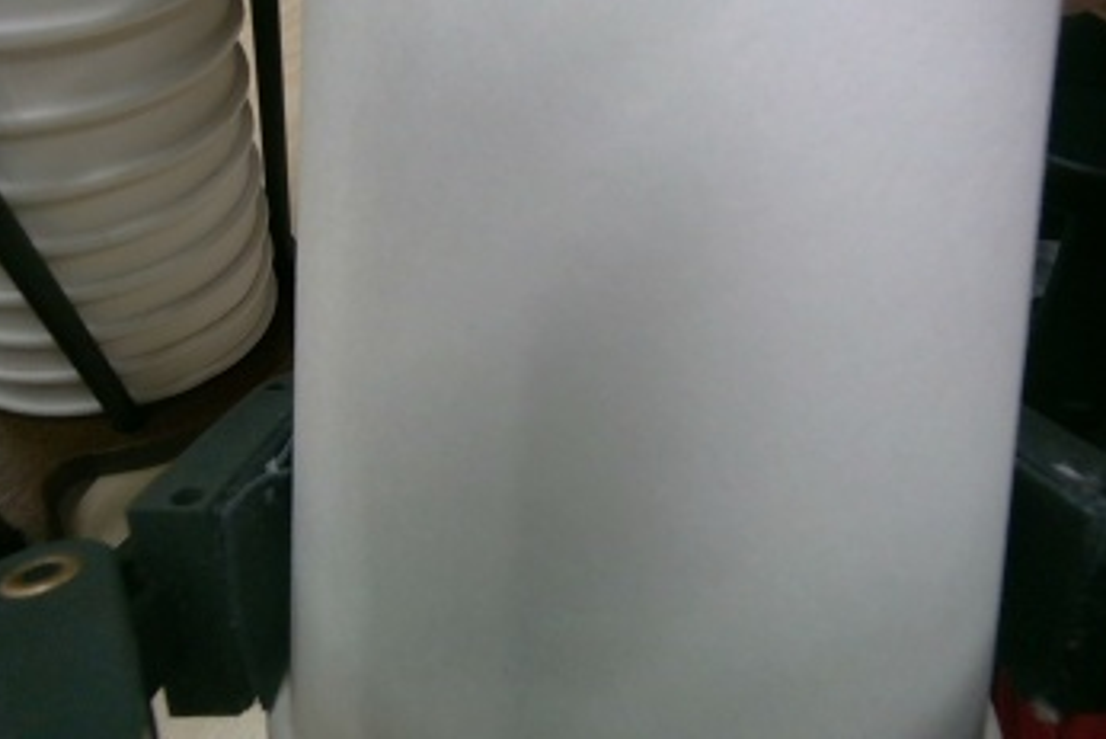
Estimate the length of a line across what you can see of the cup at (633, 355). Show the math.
Physical span: about 6.6 cm
Edges: (295, 355), (1021, 355)
Span in the image = 1021 - 295 = 726 px
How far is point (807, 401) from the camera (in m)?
0.053
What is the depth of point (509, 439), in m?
0.054
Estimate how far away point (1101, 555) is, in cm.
6.2
